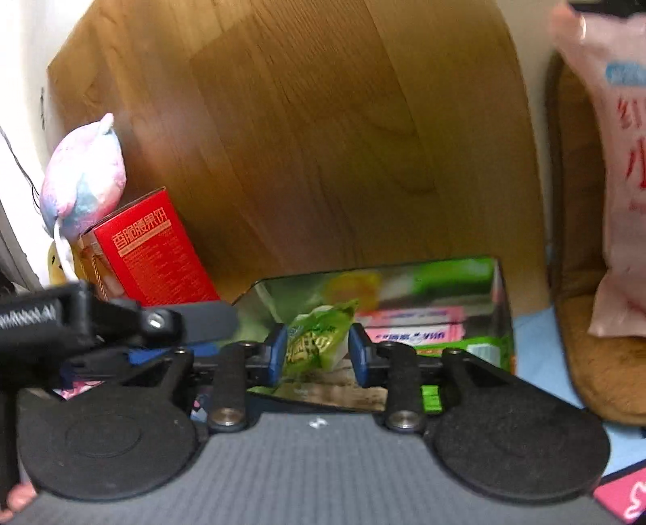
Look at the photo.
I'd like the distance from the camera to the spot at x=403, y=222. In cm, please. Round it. It's 26 cm away.
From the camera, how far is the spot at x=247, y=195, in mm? Looks like 302 mm.
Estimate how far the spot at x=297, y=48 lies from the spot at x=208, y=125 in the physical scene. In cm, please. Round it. About 13 cm.
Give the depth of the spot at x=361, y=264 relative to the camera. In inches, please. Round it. Its depth is about 12 in.
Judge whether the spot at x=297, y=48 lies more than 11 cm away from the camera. yes
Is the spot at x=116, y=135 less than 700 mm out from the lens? yes
